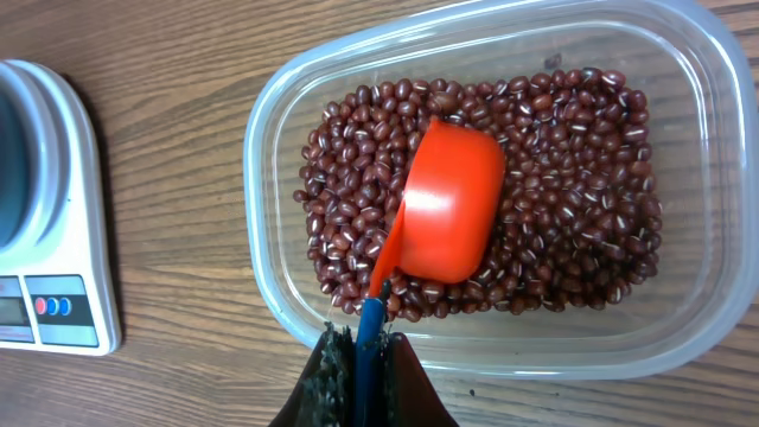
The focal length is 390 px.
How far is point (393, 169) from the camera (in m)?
0.152
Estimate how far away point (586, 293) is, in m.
0.137
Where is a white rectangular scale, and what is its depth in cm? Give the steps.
Location: (59, 316)
Edges: (60, 78), (60, 351)
Size in pixels = 351 - 78 = 273 px
Physical size ≈ 20.1 cm
Depth = focal length · physical size / size in pixels = 390 · 20.1 / 273 = 28.7 cm
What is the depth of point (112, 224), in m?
0.284
